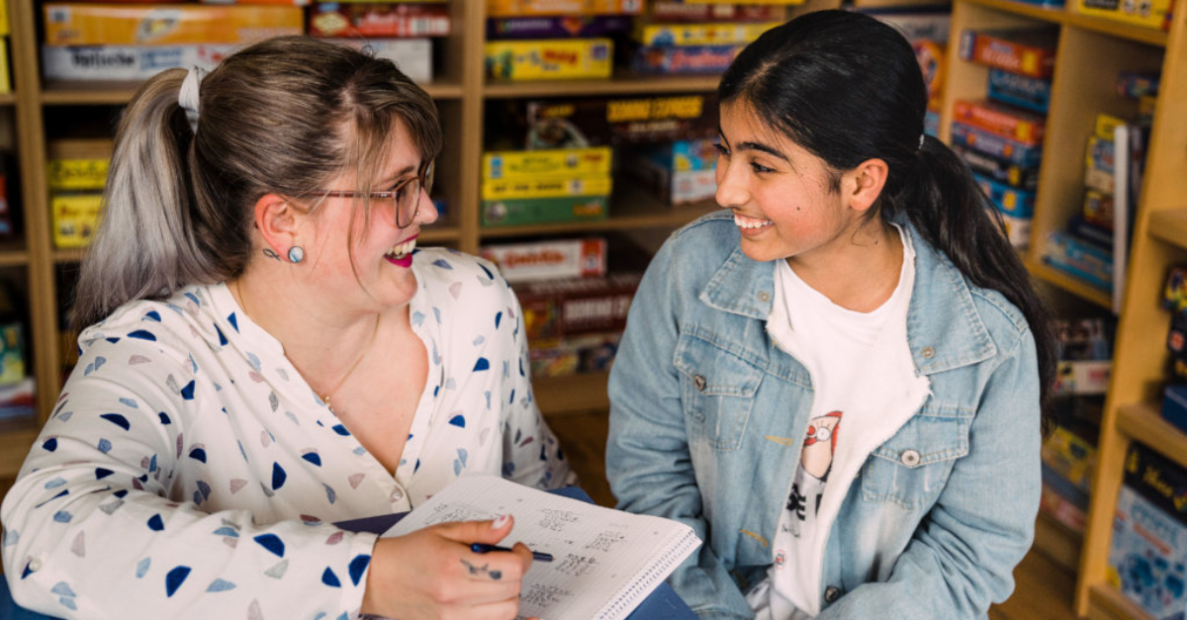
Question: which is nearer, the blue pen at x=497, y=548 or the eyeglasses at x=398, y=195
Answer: The blue pen.

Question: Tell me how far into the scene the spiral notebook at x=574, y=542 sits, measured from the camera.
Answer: Approx. 1.545 meters.

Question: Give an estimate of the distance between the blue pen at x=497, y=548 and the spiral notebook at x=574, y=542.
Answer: Approx. 0.110 meters.

